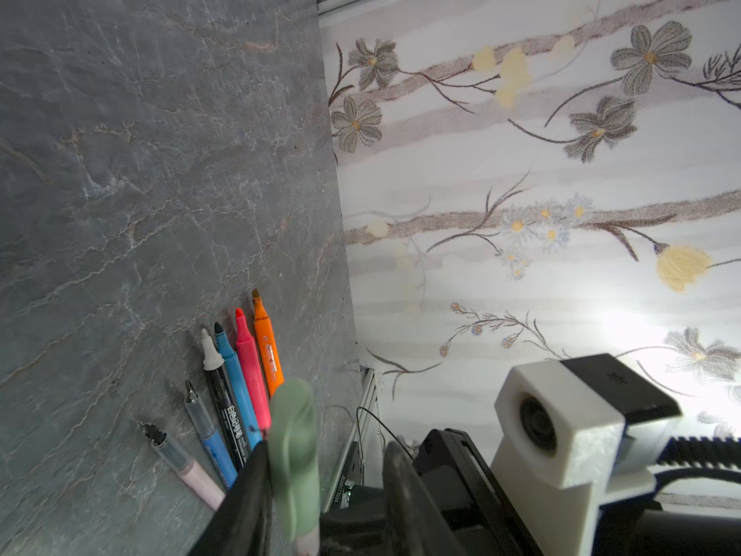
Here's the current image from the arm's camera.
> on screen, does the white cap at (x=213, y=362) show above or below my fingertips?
Above
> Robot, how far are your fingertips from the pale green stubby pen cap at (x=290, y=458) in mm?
Approx. 17mm
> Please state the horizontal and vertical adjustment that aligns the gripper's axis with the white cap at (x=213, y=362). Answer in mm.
80mm left and 62mm down
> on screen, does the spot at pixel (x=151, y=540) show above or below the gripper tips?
Below
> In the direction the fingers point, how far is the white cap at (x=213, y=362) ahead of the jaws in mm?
Approx. 107mm
